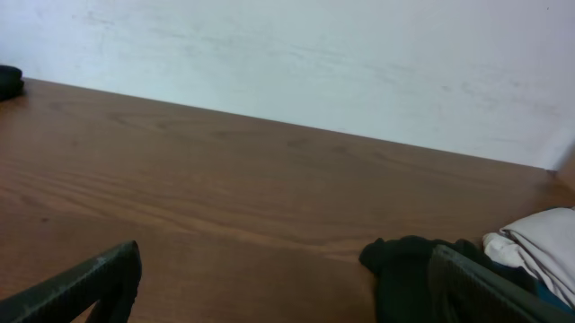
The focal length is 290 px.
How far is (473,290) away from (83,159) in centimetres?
46.8

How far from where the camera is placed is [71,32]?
56.1 cm

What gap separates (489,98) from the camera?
1.859 ft

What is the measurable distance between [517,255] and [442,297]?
0.331 metres

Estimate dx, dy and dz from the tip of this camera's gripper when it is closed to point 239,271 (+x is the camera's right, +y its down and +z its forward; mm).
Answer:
(-45, 76, 194)

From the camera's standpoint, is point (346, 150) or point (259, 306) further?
point (346, 150)

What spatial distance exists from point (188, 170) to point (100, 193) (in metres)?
0.113

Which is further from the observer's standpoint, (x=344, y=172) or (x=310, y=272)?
(x=344, y=172)

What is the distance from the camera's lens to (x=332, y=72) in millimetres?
560

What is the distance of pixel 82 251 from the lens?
280 mm

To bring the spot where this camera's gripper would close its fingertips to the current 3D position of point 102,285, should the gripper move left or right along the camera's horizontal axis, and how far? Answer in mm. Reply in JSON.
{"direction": "left", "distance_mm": 48}

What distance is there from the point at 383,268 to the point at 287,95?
0.392 meters

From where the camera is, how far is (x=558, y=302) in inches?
11.45

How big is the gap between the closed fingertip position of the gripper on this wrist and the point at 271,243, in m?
0.239

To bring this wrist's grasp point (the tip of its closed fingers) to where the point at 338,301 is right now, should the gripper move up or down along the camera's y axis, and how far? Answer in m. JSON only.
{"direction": "down", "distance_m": 0.101}

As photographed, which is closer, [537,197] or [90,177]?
[90,177]

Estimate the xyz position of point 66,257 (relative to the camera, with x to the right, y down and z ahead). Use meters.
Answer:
(-0.206, 0.092, 0.272)

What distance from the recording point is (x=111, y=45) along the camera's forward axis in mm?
566

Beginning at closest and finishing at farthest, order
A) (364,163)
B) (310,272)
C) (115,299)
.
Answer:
(115,299) < (310,272) < (364,163)

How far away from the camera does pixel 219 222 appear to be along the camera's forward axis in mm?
342

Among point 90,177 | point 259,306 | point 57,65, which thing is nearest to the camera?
point 259,306

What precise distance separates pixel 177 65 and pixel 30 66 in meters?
0.316

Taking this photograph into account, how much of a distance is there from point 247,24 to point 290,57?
0.321ft

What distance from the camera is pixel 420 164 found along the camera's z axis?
549mm

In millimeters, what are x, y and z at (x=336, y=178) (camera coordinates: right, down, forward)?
(81, 30, 460)

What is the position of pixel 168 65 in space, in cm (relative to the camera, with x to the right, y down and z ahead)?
(-23.2, -18.8, 57.8)

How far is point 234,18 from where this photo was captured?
52.6 cm
